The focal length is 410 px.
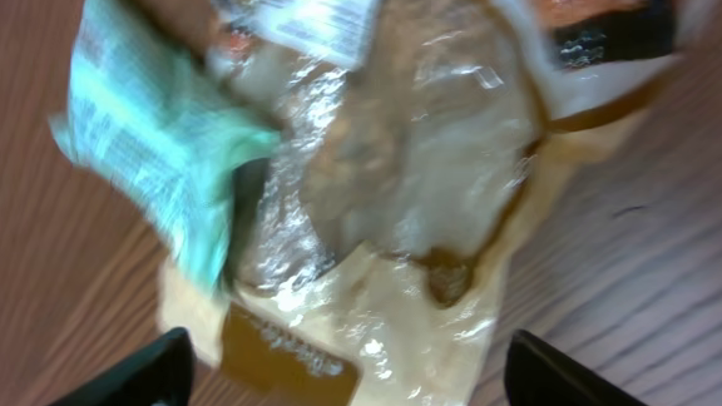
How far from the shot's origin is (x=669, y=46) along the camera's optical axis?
0.13 m

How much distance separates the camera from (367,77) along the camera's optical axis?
0.462ft

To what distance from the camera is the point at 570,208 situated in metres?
0.15

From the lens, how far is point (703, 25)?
0.12 m

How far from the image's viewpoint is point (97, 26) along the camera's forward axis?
0.561 ft

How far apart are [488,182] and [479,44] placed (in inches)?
1.86

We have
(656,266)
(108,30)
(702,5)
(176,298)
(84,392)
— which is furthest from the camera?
(176,298)

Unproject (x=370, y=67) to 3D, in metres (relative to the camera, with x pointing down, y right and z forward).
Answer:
(-0.047, 0.003, 0.140)

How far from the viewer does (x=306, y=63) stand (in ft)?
0.47

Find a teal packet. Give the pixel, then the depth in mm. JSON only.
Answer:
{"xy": [152, 129], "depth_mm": 166}

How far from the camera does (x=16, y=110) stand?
21.0cm

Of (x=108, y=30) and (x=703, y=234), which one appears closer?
(x=703, y=234)

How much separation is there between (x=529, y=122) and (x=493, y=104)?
1.4 centimetres

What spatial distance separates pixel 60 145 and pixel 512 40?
223 mm

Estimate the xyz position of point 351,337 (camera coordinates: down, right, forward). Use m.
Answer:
(0.056, -0.004, 0.169)

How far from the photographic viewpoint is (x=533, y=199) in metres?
0.14

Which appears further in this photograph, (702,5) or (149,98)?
(149,98)
